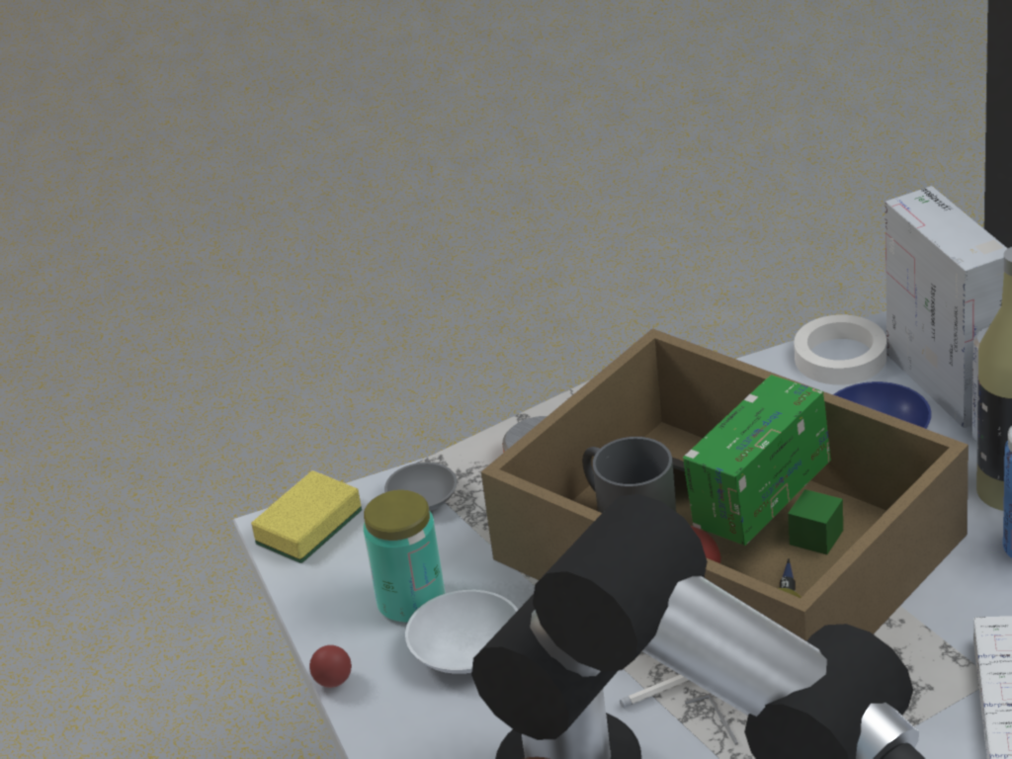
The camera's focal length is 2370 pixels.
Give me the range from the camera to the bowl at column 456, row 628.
2.44 metres

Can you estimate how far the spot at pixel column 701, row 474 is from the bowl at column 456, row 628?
0.30 metres

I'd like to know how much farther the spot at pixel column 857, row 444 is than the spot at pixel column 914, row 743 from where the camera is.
0.43 metres

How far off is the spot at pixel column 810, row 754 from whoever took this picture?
2.04 metres

